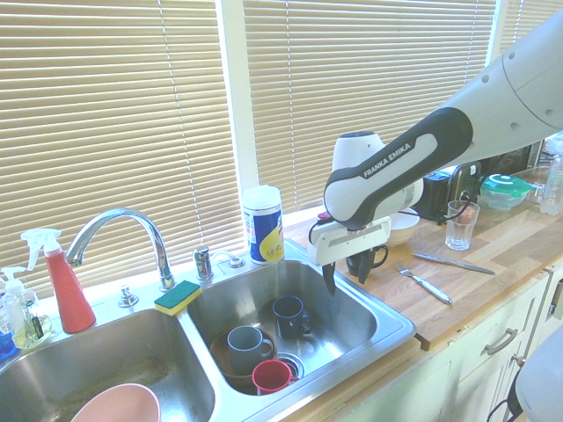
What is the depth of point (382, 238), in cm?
76.6
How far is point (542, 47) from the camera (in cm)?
34.6
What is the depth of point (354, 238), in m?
0.72
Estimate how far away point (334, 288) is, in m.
0.76
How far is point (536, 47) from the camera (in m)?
0.35
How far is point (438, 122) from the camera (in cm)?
41.6
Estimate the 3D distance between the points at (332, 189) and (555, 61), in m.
0.30
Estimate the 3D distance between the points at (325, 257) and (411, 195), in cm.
21.2
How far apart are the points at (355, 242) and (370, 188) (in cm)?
24.8
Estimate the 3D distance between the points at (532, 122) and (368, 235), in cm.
40.2
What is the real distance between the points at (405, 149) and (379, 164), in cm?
4.4
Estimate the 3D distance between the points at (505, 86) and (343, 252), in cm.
42.6
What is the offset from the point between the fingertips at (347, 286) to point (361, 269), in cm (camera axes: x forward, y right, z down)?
0.5, 3.3, -3.7
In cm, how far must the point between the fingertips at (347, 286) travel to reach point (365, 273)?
5.1
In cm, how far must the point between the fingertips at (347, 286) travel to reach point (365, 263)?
6.8
